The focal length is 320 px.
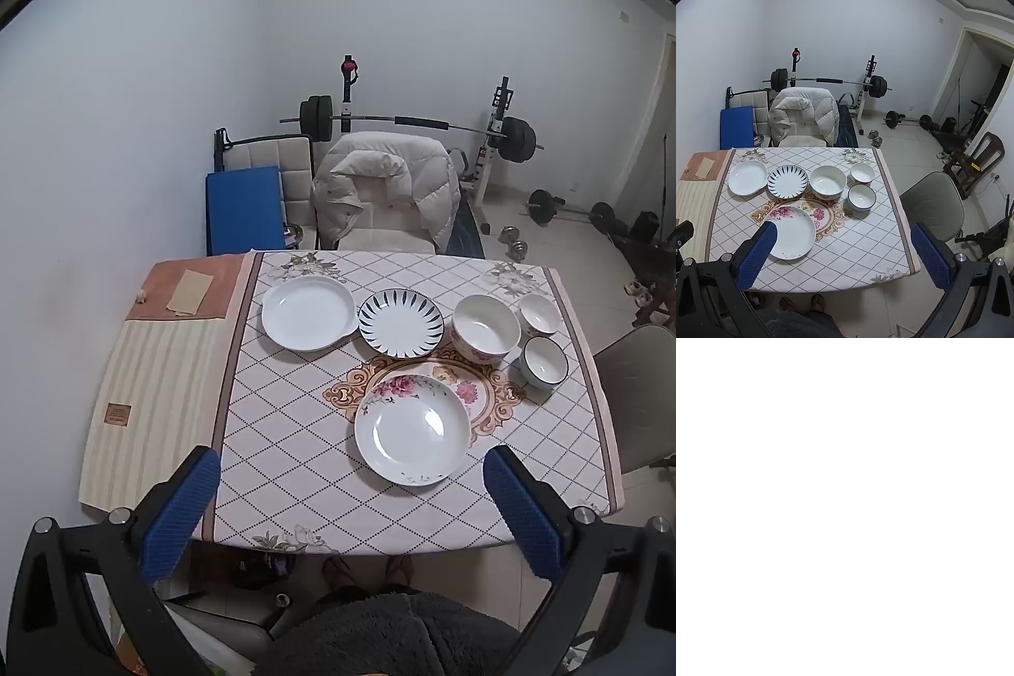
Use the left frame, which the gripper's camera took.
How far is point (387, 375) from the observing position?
61.1cm

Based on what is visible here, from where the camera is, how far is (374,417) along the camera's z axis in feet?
1.821

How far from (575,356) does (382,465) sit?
0.538 metres

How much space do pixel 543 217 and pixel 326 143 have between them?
1.716m

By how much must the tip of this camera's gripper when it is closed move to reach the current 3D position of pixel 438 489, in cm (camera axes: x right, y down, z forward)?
(16.5, 21.9, 35.4)

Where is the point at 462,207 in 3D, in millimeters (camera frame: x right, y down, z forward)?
(809, -875, 1870)

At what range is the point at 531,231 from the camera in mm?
2022

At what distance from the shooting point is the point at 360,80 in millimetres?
1646

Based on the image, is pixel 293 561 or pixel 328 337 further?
pixel 293 561

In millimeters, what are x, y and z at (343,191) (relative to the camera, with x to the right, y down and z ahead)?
(17, -577, 1163)

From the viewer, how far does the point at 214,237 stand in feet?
3.744

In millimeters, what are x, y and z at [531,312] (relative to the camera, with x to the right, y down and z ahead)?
(454, -66, 651)

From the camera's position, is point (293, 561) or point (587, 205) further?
point (587, 205)

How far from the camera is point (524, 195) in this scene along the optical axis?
222.9cm

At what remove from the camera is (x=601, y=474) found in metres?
0.453

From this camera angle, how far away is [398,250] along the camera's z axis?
1258 mm

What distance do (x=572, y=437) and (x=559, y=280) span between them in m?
0.476

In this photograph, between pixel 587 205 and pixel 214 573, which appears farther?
pixel 587 205

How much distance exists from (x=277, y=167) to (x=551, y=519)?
1.373 meters

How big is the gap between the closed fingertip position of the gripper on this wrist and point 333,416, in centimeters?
45.1

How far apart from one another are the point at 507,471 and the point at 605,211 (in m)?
3.261

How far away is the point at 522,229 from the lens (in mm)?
2031

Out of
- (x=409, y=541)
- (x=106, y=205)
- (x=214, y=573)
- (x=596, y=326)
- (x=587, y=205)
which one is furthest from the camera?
(x=587, y=205)

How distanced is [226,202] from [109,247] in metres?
0.596

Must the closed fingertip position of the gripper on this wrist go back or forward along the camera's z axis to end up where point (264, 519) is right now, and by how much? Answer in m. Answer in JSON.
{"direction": "forward", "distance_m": 0.337}

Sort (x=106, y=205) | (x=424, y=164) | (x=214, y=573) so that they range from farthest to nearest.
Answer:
(x=424, y=164), (x=214, y=573), (x=106, y=205)

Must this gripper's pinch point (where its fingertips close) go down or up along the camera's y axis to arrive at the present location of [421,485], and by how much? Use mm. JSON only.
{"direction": "down", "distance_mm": 194}
